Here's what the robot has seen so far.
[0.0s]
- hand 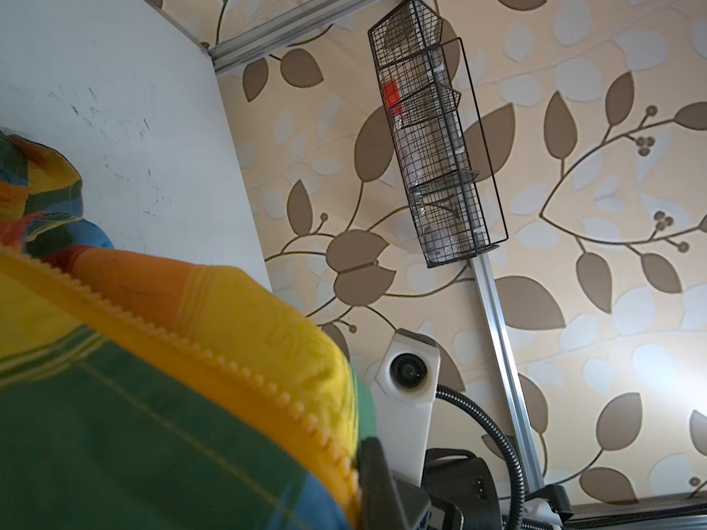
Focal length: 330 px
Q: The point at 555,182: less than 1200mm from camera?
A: yep
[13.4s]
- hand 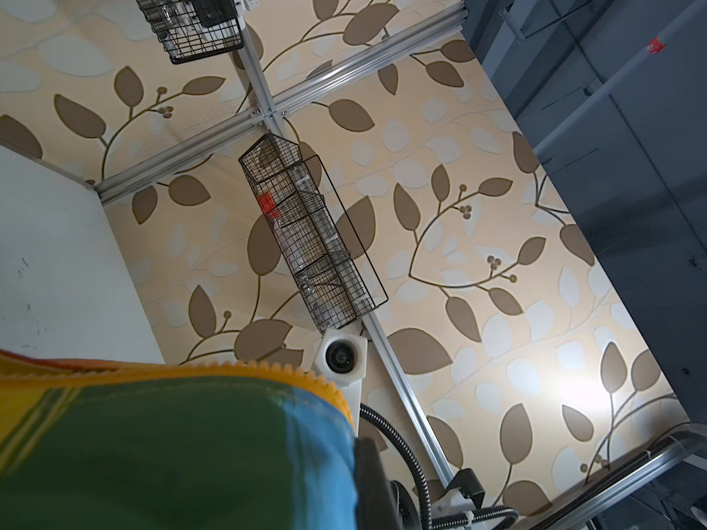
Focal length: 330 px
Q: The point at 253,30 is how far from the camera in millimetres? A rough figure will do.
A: It's 604mm away.
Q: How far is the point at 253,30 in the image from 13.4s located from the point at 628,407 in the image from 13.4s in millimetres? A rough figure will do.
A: ~1048mm
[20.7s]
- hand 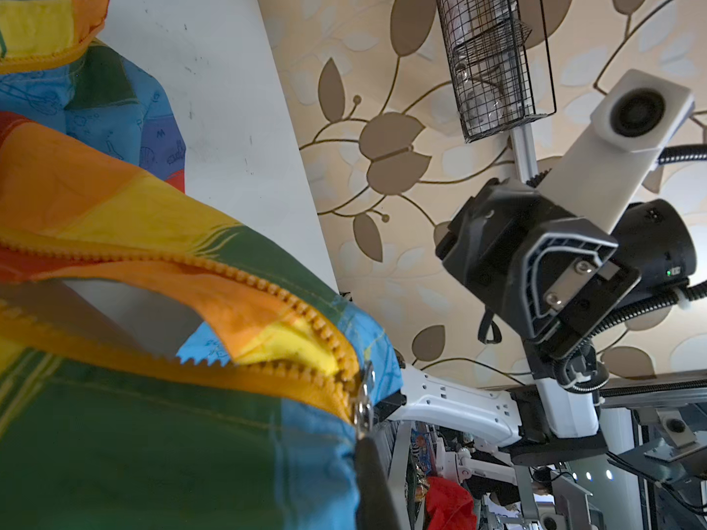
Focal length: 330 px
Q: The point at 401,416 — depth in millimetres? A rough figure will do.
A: It's roughly 427mm from the lens.
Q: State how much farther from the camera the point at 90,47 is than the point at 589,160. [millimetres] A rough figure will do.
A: Just about 45mm.
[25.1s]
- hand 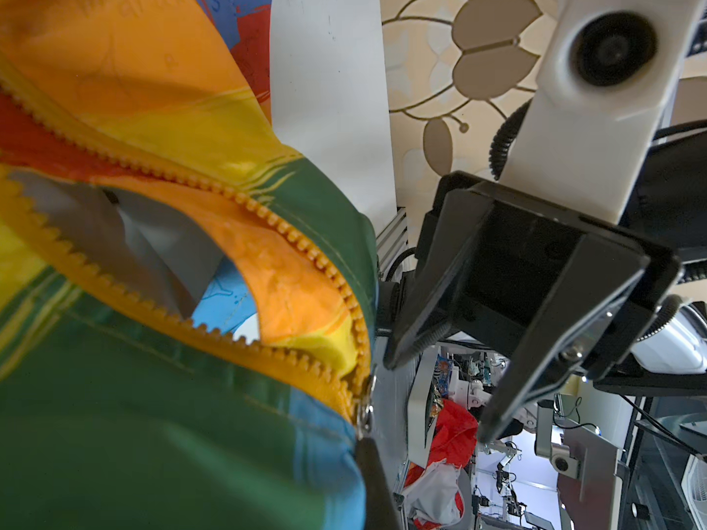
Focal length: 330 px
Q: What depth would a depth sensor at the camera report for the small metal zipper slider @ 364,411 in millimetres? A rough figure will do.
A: Close to 95mm.
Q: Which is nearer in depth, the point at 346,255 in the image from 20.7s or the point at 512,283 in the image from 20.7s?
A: Going with the point at 512,283 in the image from 20.7s.
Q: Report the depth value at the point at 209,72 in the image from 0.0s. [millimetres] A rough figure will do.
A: 639mm, roughly.
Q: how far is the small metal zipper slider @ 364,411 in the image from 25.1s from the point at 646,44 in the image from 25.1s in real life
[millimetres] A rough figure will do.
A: It comes to 140mm.
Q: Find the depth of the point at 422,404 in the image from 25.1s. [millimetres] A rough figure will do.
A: Maybe 762mm.
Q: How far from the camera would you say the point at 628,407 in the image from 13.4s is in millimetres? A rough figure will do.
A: I'd estimate 716mm.
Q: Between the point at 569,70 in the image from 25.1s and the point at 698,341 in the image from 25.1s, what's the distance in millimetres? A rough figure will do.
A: Around 396mm.
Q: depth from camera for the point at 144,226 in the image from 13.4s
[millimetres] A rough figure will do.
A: 765mm or so.
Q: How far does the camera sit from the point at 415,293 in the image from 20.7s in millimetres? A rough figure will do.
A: Depth: 747mm.
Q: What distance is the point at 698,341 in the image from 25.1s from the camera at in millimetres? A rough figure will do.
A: That's 351mm.
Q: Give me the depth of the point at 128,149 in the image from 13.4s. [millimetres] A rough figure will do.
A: Approximately 694mm.
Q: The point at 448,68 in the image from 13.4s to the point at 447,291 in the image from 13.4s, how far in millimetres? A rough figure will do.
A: Straight line: 524mm.
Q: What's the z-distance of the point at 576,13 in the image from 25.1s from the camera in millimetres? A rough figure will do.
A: Its depth is about 111mm.
